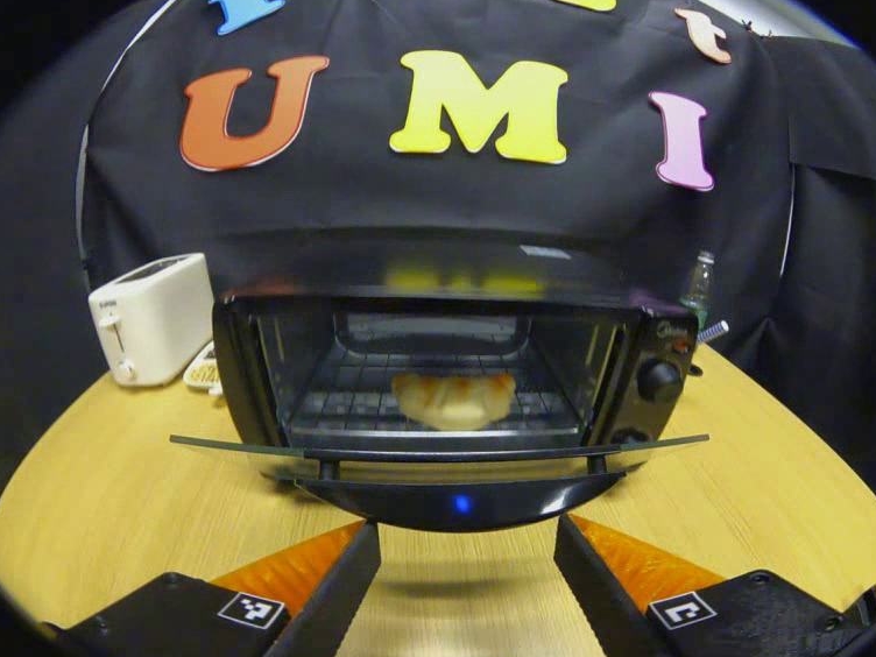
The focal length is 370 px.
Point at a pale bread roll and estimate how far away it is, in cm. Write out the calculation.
Position in the image: (457, 403)
Edges: (399, 402), (510, 401)
Size in pixels = sqrt((510 - 399)^2 + (402 - 401)^2) = 111 px
Physical size: about 8.4 cm
Distance from the camera = focal length * physical size / size in pixels = 370 * 8.4 / 111 = 28.0 cm
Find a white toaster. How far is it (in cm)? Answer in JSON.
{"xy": [161, 296], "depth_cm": 33.3}
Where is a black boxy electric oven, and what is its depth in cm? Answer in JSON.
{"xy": [368, 310], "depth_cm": 19.8}
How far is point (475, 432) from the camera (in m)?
0.27
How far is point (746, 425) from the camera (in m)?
0.39
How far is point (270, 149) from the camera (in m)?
0.48
